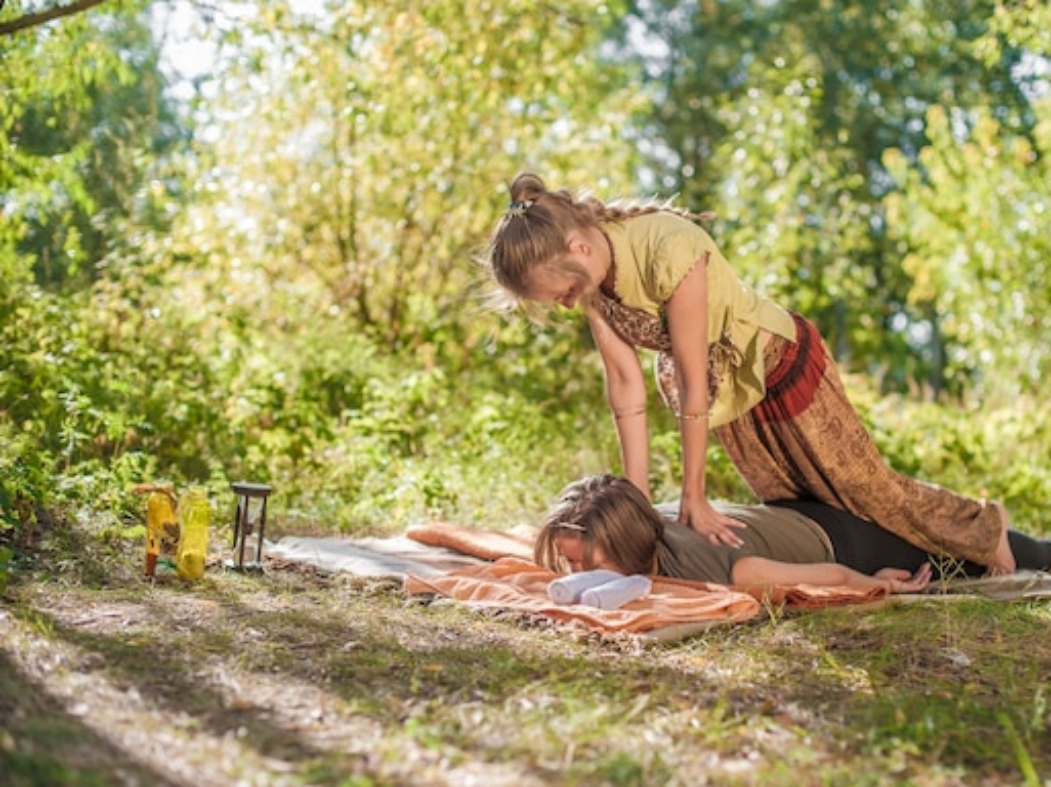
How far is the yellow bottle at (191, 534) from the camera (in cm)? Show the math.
Endpoints: (196, 487), (190, 581)
Real size ≈ 27.5 cm
Size in pixels = √((196 − 190)² + (581 − 487)²) = 94 px
Focal length ≈ 1350 px
Depth = focal length × real size / size in pixels = 1350 × 27.5 / 94 = 394.9 cm
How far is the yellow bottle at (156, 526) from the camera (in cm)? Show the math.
Endpoints: (142, 485), (152, 578)
Real size ≈ 27.7 cm
Size in pixels = √((152 − 142)² + (578 − 485)²) = 94 px
Depth = focal length × real size / size in pixels = 1350 × 27.7 / 94 = 397.8 cm
